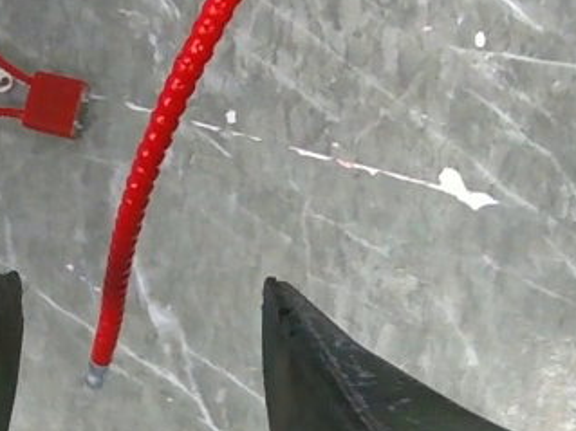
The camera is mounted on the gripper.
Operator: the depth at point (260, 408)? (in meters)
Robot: The camera is 0.440 m from point (260, 408).
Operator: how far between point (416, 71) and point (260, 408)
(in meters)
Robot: 0.207 m or so.
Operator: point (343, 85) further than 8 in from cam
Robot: yes
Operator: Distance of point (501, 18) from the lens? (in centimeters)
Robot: Roughly 44.6 cm from the viewpoint.
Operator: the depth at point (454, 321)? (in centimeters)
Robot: Estimated at 43.9 cm.
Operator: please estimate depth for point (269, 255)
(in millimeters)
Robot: Its depth is about 444 mm.
